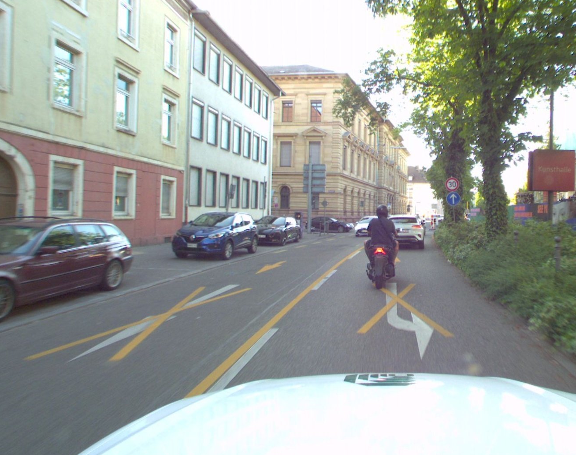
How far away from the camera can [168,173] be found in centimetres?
2080

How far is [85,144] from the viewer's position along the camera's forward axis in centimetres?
1534

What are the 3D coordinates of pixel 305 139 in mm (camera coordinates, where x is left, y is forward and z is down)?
(-2300, 46878, -9462)

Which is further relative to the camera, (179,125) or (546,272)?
(179,125)

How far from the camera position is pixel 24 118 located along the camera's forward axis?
13090 millimetres

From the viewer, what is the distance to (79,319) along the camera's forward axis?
23.8 feet

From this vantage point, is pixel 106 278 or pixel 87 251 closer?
pixel 87 251

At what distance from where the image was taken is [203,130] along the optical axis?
24069mm

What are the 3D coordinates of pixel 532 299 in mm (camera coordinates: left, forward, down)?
(-3499, 5585, 1030)

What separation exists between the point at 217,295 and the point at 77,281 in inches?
94.4

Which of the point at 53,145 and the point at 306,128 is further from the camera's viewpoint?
the point at 306,128

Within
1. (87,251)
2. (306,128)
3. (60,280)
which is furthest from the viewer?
(306,128)

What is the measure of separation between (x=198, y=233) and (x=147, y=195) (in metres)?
5.40

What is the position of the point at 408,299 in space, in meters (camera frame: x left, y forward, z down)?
(-2.17, 7.33, 1.25)

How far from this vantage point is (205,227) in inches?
612

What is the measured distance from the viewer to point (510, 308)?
619cm

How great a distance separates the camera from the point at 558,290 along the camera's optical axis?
18.2 feet

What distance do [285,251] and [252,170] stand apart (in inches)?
526

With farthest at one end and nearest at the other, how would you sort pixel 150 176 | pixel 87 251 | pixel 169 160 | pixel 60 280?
pixel 169 160
pixel 150 176
pixel 87 251
pixel 60 280

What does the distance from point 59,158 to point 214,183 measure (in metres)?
11.8

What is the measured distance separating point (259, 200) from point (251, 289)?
24.0m

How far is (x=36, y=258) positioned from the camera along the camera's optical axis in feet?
25.4

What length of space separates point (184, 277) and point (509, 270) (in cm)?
816
